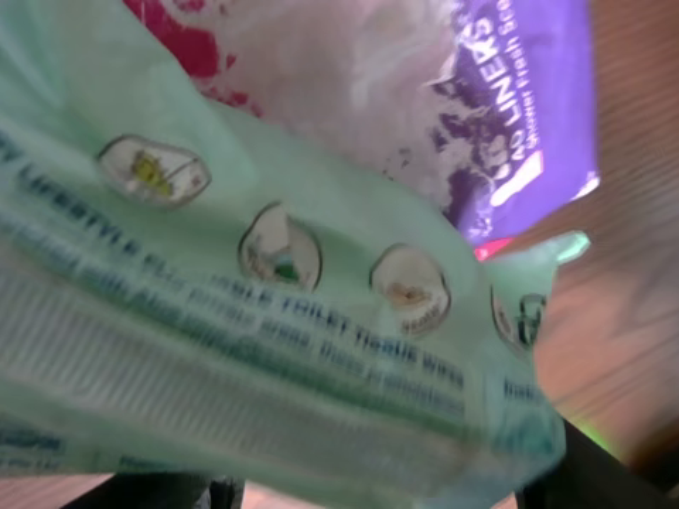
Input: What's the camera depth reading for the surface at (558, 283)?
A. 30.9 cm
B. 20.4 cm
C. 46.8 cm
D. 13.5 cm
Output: B.
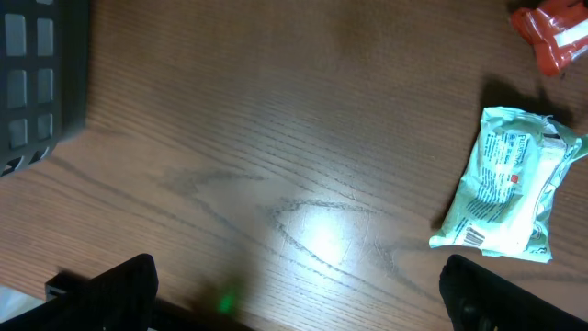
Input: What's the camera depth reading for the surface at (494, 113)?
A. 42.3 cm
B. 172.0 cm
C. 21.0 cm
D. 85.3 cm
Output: C.
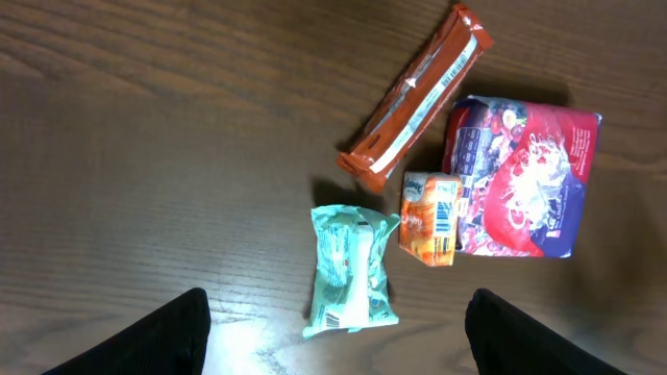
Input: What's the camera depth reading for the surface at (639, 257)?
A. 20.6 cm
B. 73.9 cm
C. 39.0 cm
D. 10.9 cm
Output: C.
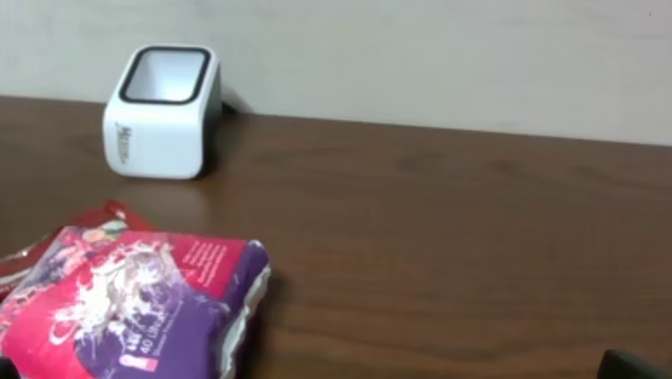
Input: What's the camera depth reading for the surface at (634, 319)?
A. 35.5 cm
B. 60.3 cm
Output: A.
